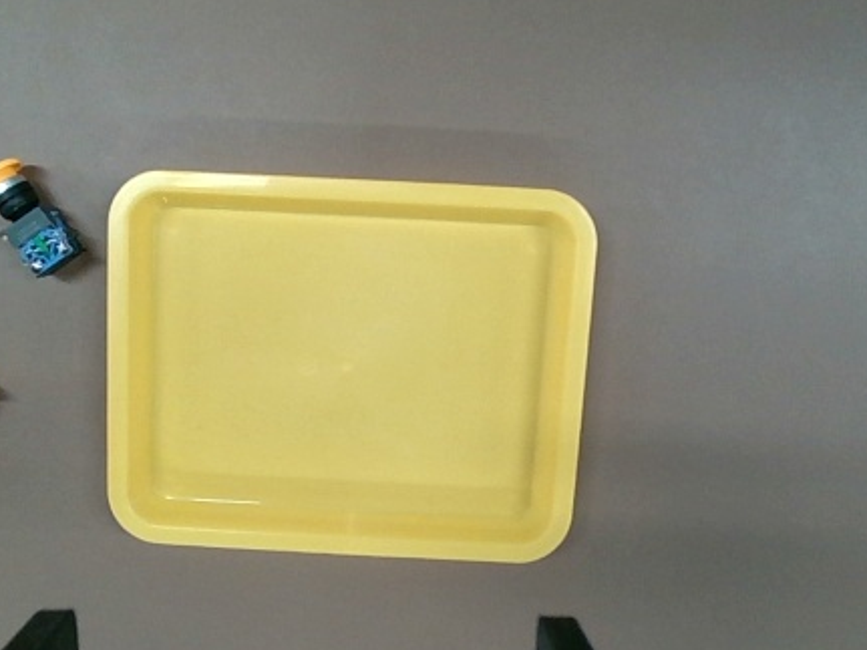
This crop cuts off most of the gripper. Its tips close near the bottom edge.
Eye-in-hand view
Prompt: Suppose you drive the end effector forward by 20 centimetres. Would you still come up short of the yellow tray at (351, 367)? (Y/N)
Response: Y

